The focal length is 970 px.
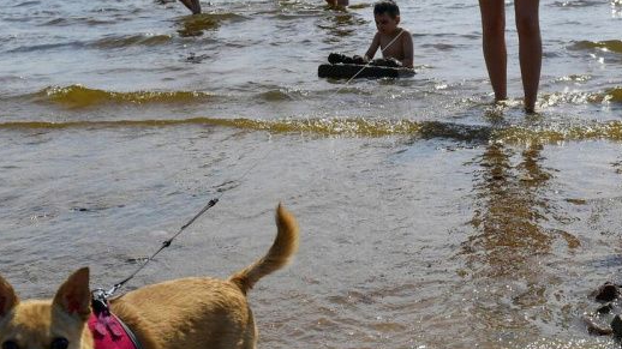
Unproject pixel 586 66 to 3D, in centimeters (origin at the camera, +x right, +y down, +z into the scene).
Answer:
(346, -135, 1188)

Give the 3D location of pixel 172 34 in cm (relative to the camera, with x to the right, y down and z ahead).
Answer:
(-240, -246, 1708)

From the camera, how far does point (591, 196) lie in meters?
5.69

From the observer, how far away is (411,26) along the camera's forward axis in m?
18.1

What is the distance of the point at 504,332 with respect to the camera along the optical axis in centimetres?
378

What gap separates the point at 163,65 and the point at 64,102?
3.13 metres

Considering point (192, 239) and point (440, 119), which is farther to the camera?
point (440, 119)

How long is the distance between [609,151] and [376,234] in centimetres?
259

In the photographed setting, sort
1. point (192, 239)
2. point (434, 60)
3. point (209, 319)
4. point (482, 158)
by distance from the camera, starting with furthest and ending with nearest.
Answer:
point (434, 60)
point (482, 158)
point (192, 239)
point (209, 319)

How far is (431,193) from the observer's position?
5.95 meters

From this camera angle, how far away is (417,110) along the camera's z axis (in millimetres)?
8958

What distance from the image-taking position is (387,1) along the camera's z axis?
11.2 meters

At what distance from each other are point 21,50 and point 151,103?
697cm

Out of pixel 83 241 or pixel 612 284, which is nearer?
pixel 612 284

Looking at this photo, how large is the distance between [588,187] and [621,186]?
21 cm

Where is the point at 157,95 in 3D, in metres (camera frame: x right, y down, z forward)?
(-1.59, -0.84, 10.35)

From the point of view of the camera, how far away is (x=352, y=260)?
15.7ft

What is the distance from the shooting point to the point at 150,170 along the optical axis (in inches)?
279

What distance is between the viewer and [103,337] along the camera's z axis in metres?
3.02

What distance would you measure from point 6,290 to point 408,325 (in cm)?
168

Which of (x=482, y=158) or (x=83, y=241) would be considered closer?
(x=83, y=241)

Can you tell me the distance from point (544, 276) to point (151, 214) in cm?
250

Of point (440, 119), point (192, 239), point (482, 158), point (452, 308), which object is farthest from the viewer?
point (440, 119)
